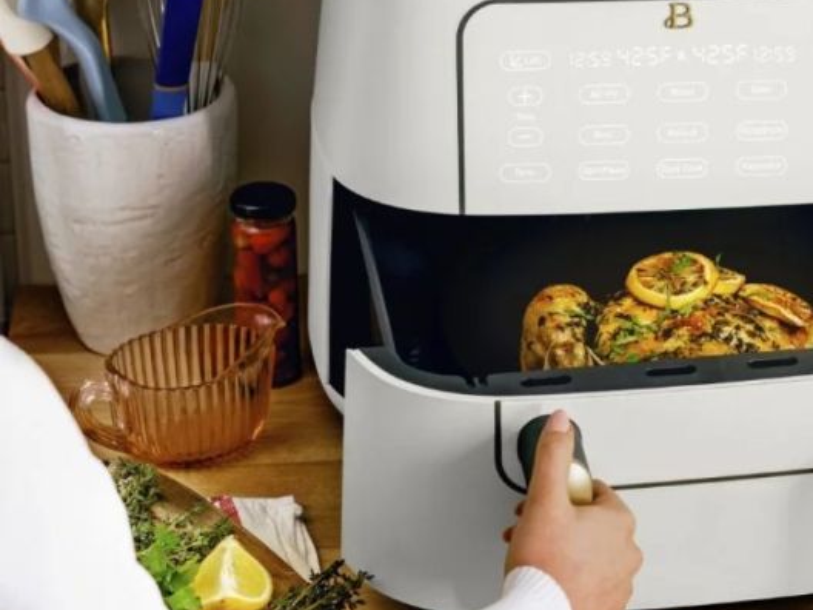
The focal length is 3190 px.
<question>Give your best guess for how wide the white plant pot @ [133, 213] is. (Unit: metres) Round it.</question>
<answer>0.1 m</answer>
